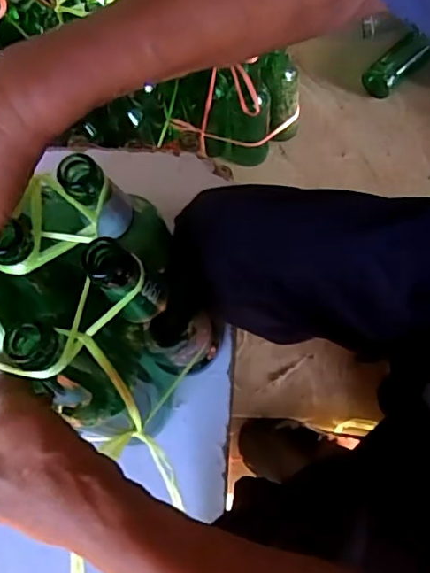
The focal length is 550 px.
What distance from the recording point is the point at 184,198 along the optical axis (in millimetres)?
631

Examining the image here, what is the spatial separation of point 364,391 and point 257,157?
431mm

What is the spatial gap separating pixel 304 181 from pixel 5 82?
29.46 inches

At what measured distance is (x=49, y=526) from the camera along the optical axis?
316mm

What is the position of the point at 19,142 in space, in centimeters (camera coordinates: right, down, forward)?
(-10.0, -7.6, 28.7)

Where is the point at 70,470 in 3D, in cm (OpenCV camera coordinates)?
(-7.7, 9.7, 32.1)

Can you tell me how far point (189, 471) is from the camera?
1.762ft

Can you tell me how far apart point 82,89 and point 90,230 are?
106 mm

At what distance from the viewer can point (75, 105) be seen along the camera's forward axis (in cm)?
29.0

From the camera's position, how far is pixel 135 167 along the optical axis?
631mm

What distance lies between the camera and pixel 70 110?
290 millimetres

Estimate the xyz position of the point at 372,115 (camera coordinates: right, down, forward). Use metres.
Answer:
(0.300, -0.328, 0.991)

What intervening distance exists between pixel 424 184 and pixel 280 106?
11.53 inches

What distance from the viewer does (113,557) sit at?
311 millimetres

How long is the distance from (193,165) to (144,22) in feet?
1.175

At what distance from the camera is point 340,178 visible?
96.8 centimetres

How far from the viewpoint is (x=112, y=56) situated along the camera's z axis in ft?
0.928

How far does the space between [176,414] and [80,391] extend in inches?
7.04
